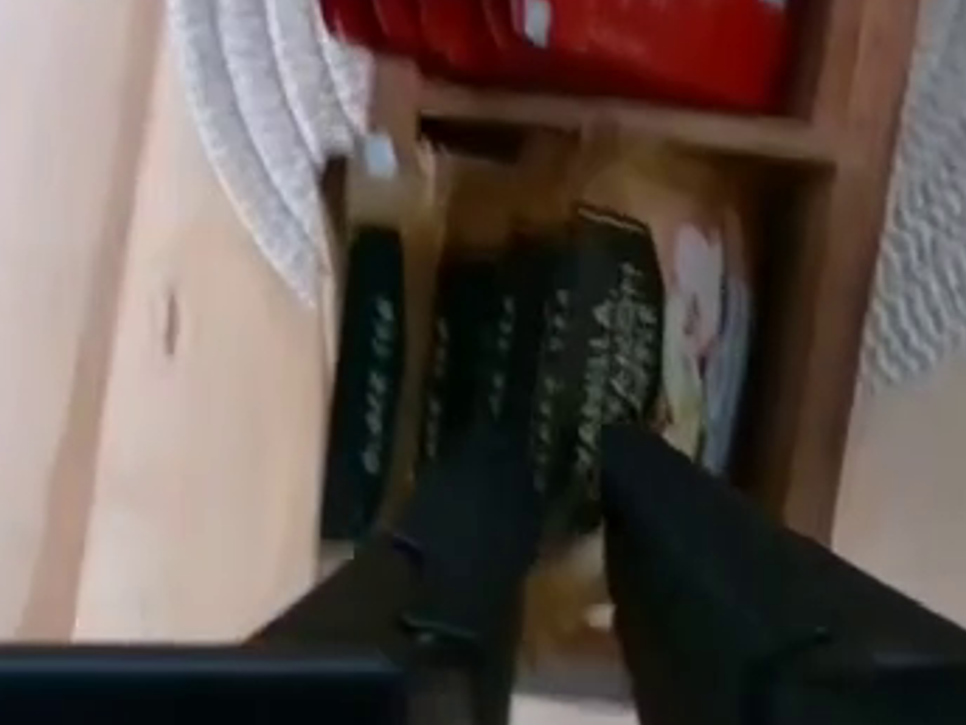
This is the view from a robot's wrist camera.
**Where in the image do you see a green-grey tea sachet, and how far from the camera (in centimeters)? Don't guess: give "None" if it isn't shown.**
column 607, row 330, 12 cm

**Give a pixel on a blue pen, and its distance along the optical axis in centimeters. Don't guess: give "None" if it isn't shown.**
None

